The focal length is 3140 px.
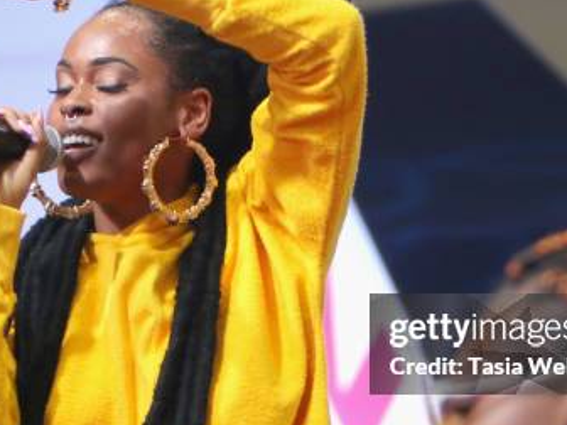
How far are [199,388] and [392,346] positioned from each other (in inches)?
70.2

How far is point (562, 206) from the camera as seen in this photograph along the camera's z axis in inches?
605

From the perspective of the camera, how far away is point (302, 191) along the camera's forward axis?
4.19 m

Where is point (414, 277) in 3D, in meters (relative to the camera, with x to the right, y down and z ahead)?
(0.64, 0.32, 15.26)

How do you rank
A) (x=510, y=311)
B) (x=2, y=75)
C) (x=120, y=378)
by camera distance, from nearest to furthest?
(x=510, y=311) < (x=120, y=378) < (x=2, y=75)

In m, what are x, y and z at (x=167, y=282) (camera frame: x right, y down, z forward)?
(-0.16, 0.10, 4.26)

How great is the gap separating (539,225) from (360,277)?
354 inches

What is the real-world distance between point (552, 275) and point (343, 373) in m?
3.12

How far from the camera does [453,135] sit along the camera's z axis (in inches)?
613

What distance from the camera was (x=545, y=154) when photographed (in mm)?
15451

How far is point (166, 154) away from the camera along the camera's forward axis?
4340mm

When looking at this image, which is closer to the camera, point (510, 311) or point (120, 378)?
point (510, 311)

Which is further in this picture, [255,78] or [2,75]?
[2,75]

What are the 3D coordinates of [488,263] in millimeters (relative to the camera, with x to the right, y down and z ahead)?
(996, 250, 15263)

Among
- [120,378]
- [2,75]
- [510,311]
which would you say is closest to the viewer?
[510,311]

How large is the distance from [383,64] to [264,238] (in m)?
11.2

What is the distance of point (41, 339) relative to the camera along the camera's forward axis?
417cm

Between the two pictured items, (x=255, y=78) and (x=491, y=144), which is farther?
(x=491, y=144)

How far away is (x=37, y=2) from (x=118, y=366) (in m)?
2.61

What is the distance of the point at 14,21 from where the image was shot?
6.65 metres

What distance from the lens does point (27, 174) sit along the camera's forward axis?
4099 millimetres

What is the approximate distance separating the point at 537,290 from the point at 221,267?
50.5 inches

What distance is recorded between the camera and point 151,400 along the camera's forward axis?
4.08 m
